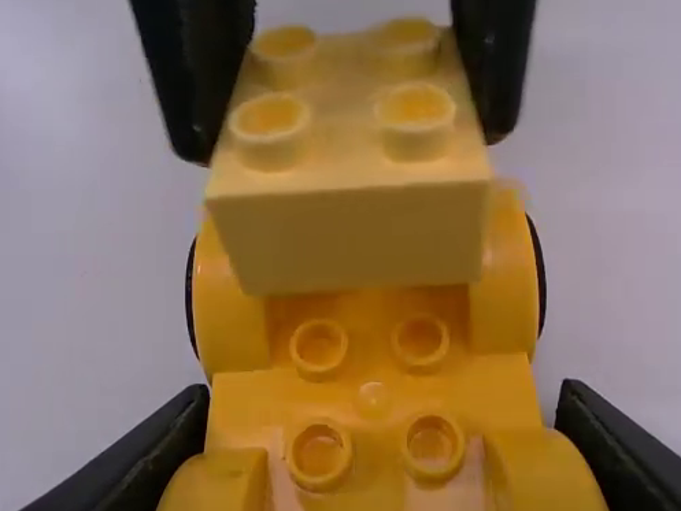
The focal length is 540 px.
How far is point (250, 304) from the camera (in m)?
0.083
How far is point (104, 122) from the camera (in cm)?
15.2
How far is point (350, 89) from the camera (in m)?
0.069
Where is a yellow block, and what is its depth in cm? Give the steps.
Location: (350, 177)
Edges: (211, 164), (484, 147)
Span in the image = sqrt((484 - 211)**2 + (164 - 147)**2) = 274 px
Actual span ~ 3.2 cm
Depth = focal length * actual span / span in the image = 540 * 3.2 / 274 = 6.3 cm
